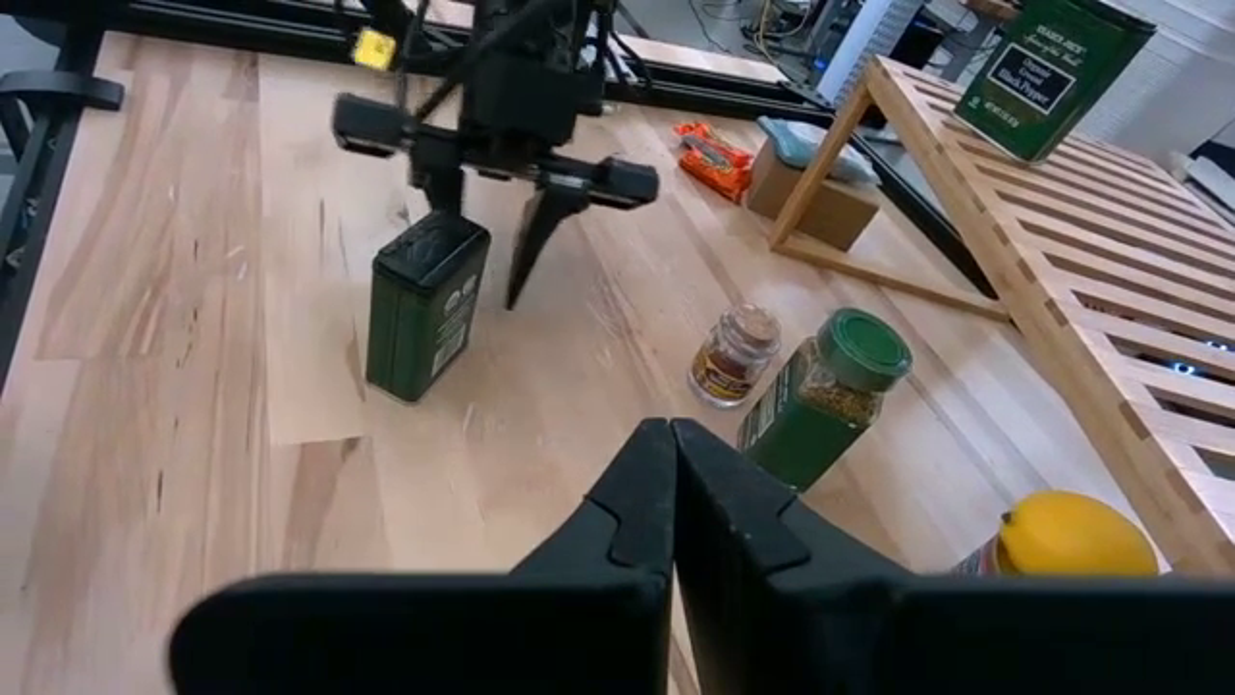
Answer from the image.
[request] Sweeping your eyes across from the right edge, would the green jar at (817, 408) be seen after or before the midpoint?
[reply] before
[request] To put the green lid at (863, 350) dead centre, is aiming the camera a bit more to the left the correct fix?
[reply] no
